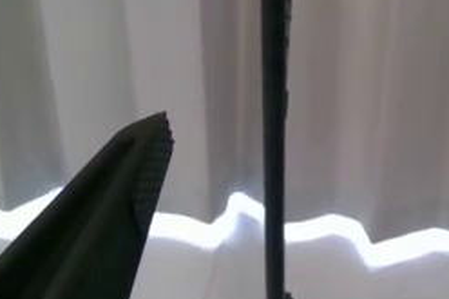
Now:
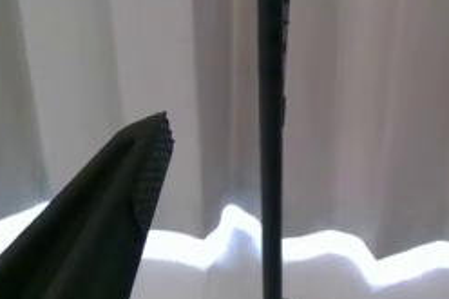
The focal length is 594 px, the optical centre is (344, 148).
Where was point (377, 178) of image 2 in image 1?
[377, 173]
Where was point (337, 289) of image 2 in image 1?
[338, 282]
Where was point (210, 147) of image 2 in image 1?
[213, 144]
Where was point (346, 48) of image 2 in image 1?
[346, 45]
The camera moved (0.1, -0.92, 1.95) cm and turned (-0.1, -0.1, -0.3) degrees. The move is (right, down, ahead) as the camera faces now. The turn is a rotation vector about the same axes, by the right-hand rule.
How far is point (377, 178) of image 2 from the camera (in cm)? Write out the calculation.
Match in image 1: (377, 173)
Lens distortion: small
Without the rotation = (377, 173) rotated by (0.1, 0.1, 0.3) degrees = (378, 172)
Disparity in y = 172 - 178 = -6 px, too small to triangulate
Estimated depth: about 104.3 cm
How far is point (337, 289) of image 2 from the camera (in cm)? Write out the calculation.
Match in image 1: (338, 282)
Lens distortion: small
Without the rotation = (338, 282) rotated by (0.1, 0.1, 0.3) degrees = (338, 281)
Disparity in y = 281 - 289 = -8 px, too small to triangulate
Estimated depth: about 107.3 cm
